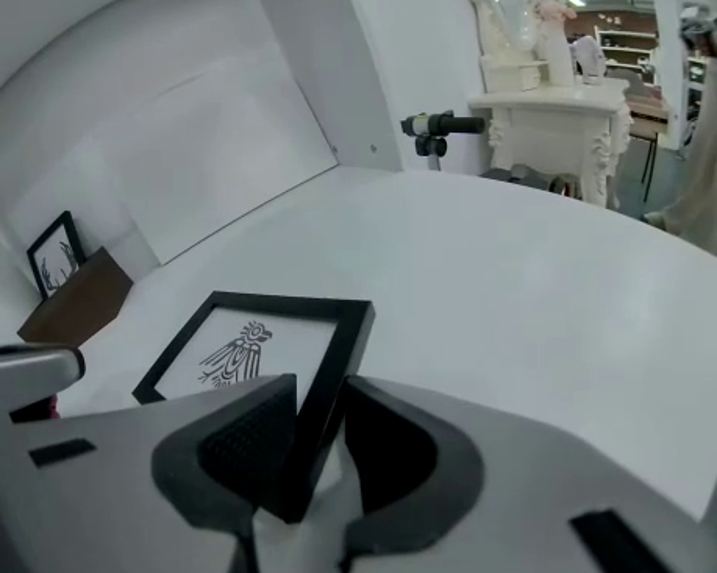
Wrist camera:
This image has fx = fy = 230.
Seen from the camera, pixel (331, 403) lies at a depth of 0.115 meters.
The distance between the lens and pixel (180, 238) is 0.348 meters.
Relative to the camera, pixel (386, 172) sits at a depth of 0.335 meters.
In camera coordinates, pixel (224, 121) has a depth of 0.320 meters.
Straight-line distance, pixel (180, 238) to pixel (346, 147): 0.352 meters.
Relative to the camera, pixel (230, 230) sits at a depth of 0.360 meters.
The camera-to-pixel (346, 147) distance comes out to 0.391 meters.
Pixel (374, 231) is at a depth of 0.224 meters.
